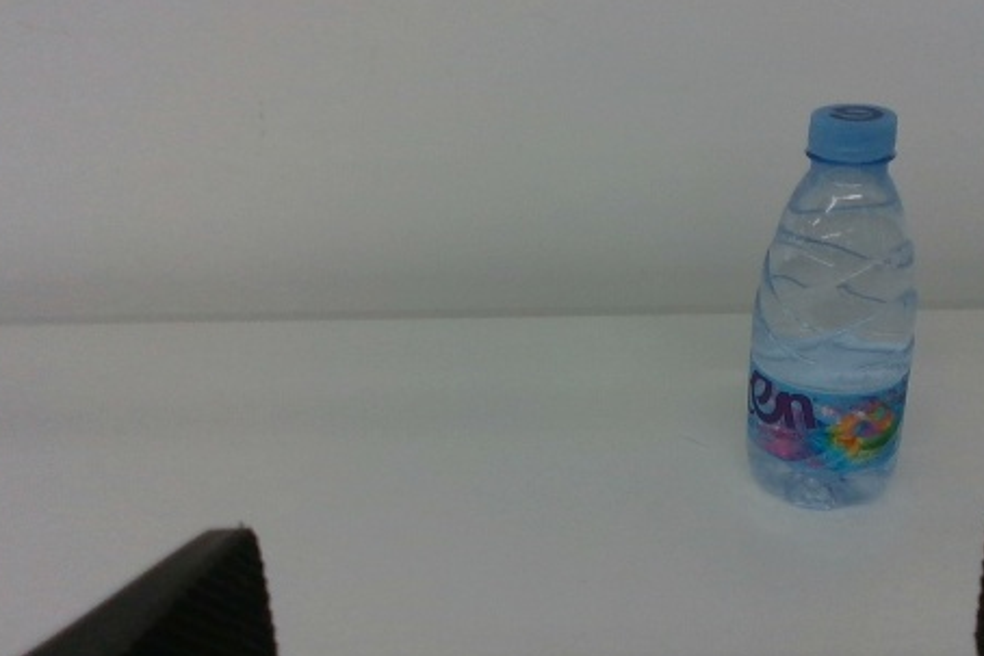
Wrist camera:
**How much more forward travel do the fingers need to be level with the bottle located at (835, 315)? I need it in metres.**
0.257 metres.

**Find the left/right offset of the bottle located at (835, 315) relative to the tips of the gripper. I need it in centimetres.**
Right by 8.7 centimetres.

